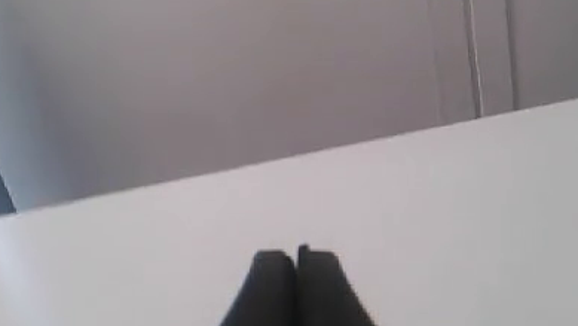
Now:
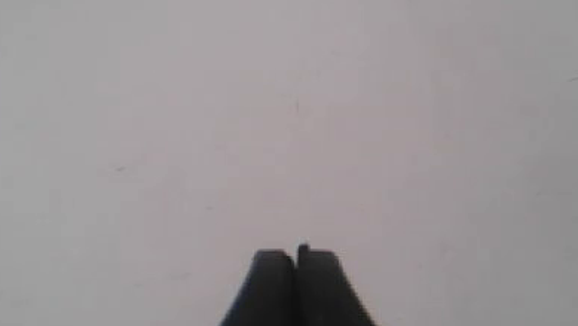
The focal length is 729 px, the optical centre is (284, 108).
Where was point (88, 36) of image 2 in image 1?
out of view
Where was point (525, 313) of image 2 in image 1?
out of view
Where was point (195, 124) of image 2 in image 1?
out of view
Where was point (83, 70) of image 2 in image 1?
out of view
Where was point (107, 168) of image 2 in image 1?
out of view
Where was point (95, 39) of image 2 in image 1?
out of view
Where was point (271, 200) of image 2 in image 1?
out of view
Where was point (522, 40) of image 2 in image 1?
out of view
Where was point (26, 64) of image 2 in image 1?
out of view
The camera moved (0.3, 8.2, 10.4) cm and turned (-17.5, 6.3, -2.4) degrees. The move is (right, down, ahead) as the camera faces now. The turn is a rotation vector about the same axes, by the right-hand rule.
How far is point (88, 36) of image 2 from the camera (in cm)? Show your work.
In image 1: out of view, so can't triangulate
Depth by eye ≈ 40.2 cm
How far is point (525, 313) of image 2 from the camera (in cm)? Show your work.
In image 1: out of view, so can't triangulate
Depth by eye ≈ 24.9 cm
